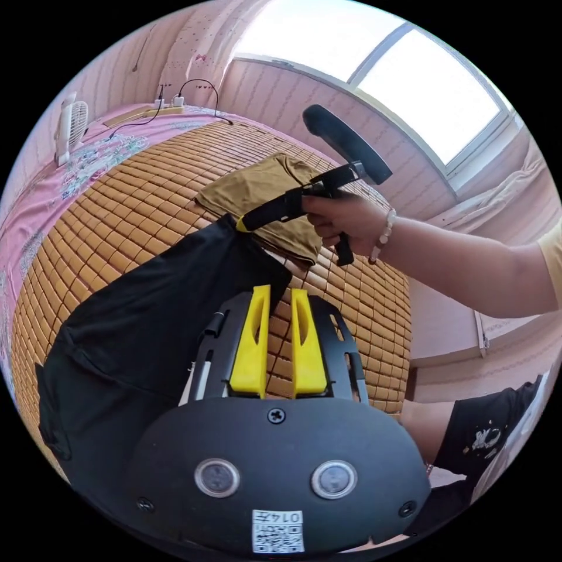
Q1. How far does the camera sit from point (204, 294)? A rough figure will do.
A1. roughly 21 centimeters

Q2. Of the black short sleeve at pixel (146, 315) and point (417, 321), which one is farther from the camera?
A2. point (417, 321)

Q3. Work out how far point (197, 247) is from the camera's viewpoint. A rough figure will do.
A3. roughly 23 centimeters

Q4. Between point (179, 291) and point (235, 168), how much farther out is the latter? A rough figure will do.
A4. roughly 14 centimeters

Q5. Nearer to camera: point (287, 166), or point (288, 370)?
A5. point (288, 370)

